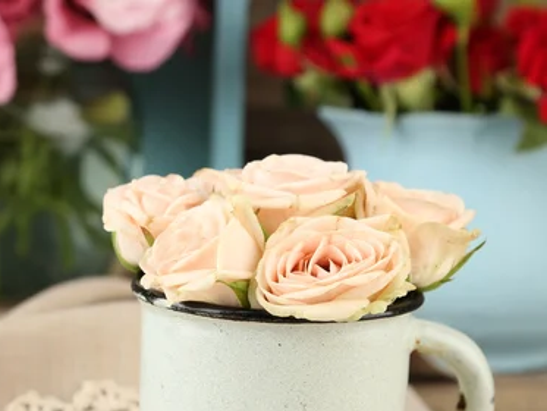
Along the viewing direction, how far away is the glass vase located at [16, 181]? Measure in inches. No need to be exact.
33in.
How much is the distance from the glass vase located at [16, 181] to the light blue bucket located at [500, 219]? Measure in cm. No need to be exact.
21cm.
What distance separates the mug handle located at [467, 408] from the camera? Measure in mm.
605mm.
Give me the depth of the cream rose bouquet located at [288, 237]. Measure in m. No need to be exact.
0.55m.
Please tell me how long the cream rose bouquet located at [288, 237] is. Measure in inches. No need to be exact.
4in.
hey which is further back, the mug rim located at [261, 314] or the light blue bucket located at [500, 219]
The light blue bucket.
